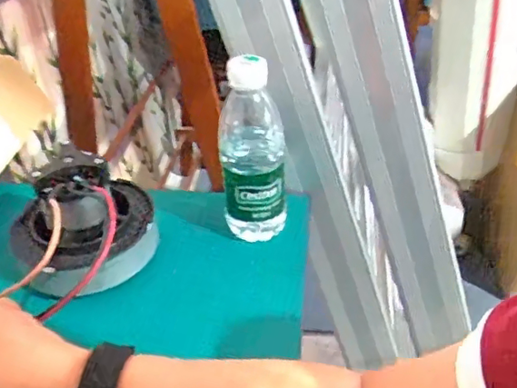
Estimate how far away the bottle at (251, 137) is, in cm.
49.5
